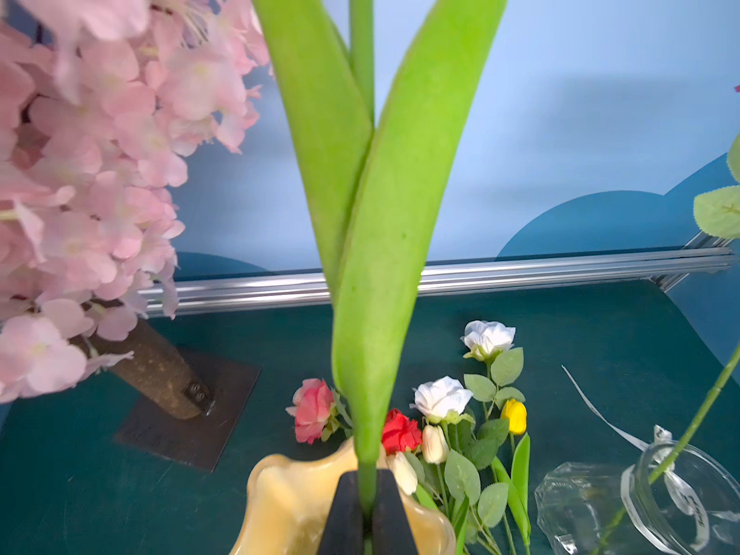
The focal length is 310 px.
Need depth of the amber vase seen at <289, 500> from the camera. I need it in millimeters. 194 mm
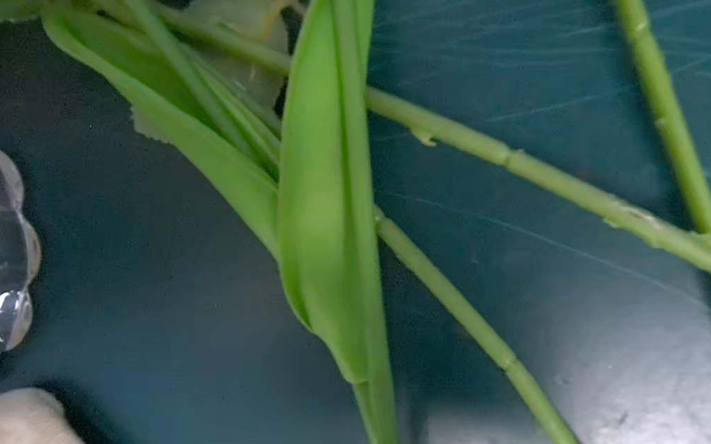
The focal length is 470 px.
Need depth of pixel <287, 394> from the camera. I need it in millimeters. 140 mm
